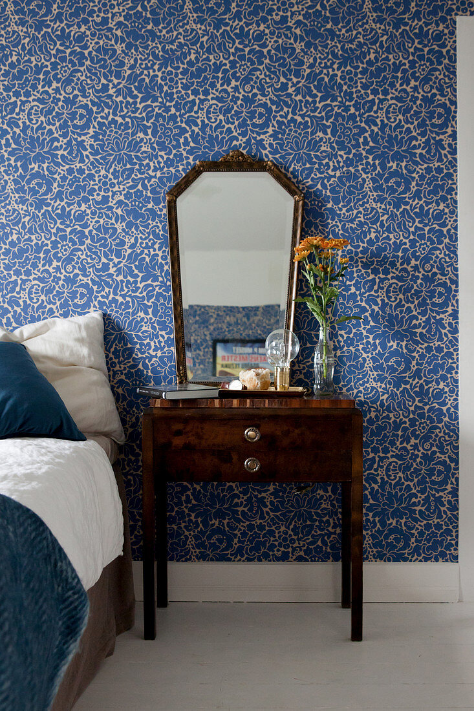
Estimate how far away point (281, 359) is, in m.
1.904
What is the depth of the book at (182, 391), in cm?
174.0
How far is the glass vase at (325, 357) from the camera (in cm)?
193.9
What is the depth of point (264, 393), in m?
1.768
